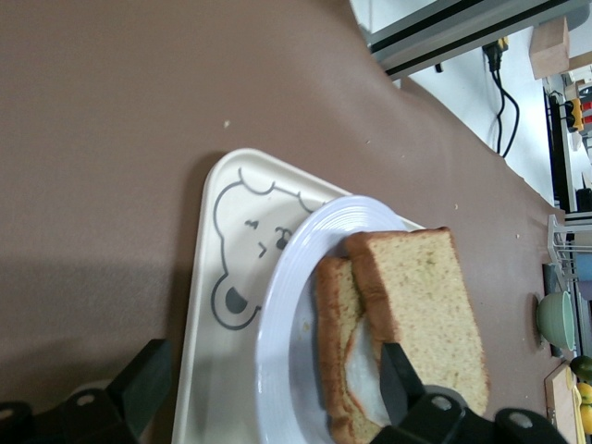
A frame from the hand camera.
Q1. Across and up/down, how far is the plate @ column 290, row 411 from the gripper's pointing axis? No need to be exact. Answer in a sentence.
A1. In the gripper's own frame, pointing the fingers straight at the plate @ column 290, row 411 calls for a shift of 1 cm right and 5 cm down.

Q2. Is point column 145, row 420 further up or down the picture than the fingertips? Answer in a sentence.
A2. Point column 145, row 420 is further down in the picture.

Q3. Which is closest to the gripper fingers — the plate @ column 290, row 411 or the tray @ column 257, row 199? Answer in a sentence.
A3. Between the tray @ column 257, row 199 and the plate @ column 290, row 411, the end-of-arm tool is nearest to the plate.

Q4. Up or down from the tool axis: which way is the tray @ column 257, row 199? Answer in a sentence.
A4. In the gripper's own frame, pointing straight at the tray @ column 257, row 199 requires the gripper to move up.

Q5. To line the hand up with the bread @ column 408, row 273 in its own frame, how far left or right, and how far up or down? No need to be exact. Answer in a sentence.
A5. The sideways and vertical offset from the gripper's axis to the bread @ column 408, row 273 is 9 cm right and 2 cm up.

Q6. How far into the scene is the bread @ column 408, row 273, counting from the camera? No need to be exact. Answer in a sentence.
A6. The bread @ column 408, row 273 has a depth from the camera of 25 cm.

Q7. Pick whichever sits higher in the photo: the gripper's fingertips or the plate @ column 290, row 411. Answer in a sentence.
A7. In the photo, the gripper's fingertips appear higher than the plate @ column 290, row 411.

